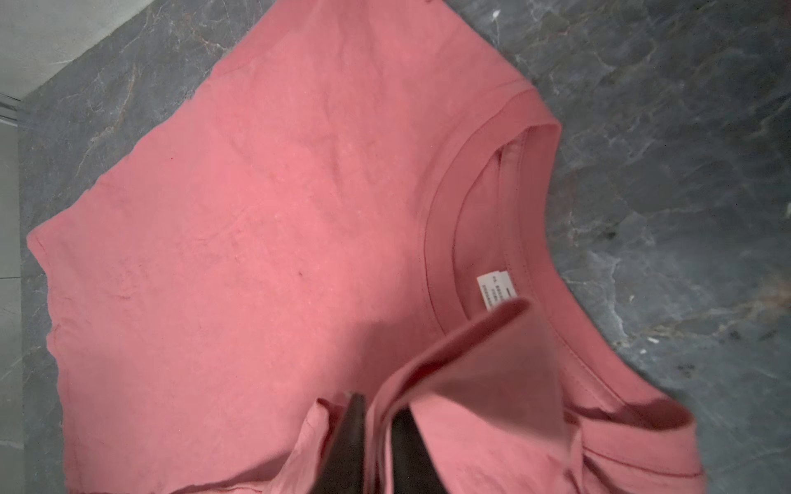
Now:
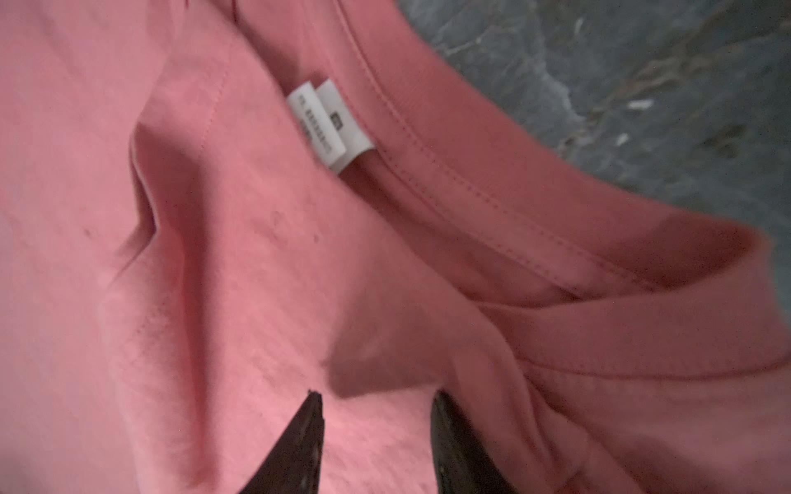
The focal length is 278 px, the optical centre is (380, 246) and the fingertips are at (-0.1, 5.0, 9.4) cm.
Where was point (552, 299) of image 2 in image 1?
[598, 413]
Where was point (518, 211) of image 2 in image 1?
[589, 369]
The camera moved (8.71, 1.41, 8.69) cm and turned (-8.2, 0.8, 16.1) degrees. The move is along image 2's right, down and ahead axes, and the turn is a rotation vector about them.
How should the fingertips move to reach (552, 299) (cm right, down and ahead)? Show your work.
In image 1: (598, 413)
Lens distortion: small
Without the rotation = (598, 413) rotated by (8.2, -0.8, -16.1) degrees = (610, 302)
Disparity in x = 610 - 552 = 58 px
Pixels from centre = 610 - 380 = 230 px
Depth = (focal length × move right - pixels from centre × move ahead) / disparity = (278 × 8.71 - 230 × 8.69) / 58 = (2421.38 - 1998.7) / 58 = 422.68 / 58 = 7.3 cm
Right of the camera = (x - centre x) × depth / focal length = (552 - 380) × 7.3 / 278 = 4.5 cm
Down from the camera = (y - centre y) × depth / focal length = (299 - 246) × 7.3 / 278 = 1.4 cm
From the fingertips = (right, down, depth) - fingertips = (4.5, 1.4, 7.3) - (-0.1, 5.0, 9.4) = (4.6, -3.6, -2.1) cm
Is that point where the fingertips would close? no
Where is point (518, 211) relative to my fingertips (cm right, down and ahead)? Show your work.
In image 1: (589, 369)
Lens distortion: small
Without the rotation = (589, 369) rotated by (8.2, -0.8, -16.1) degrees = (595, 265)
Disparity in x = 595 - 518 = 77 px
Pixels from centre = 595 - 380 = 215 px
Depth = (focal length × move right - pixels from centre × move ahead) / disparity = (278 × 8.71 - 215 × 8.69) / 77 = (2421.38 - 1868.35) / 77 = 553.03 / 77 = 7.2 cm
Right of the camera = (x - centre x) × depth / focal length = (518 - 380) × 7.2 / 278 = 3.6 cm
Down from the camera = (y - centre y) × depth / focal length = (211 - 246) × 7.2 / 278 = -0.9 cm
From the fingertips = (right, down, depth) - fingertips = (3.6, -0.9, 7.2) - (-0.1, 5.0, 9.4) = (3.7, -5.9, -2.2) cm
Is that point where the fingertips would close? no
